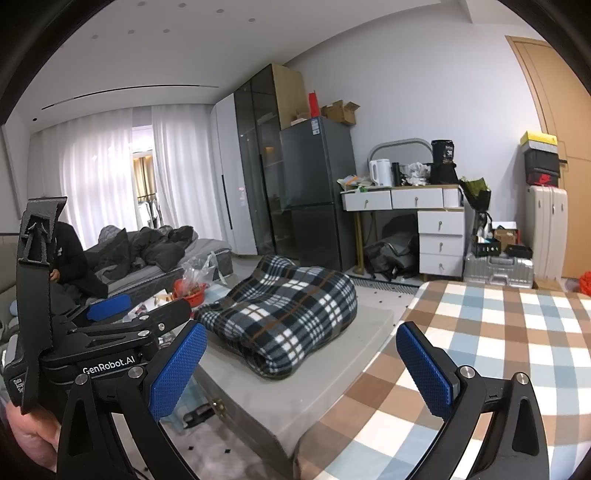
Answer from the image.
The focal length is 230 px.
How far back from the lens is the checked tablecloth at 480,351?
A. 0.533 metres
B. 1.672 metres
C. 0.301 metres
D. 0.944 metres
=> C
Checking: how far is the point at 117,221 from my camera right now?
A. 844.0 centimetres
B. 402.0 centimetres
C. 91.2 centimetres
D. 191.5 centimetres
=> D
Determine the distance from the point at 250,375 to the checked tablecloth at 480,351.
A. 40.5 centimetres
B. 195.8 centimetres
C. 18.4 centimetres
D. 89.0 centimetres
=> A
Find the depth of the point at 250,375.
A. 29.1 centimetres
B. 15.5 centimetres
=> A
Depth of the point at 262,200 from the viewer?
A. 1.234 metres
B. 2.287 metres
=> B
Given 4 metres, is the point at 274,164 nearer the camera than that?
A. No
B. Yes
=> B
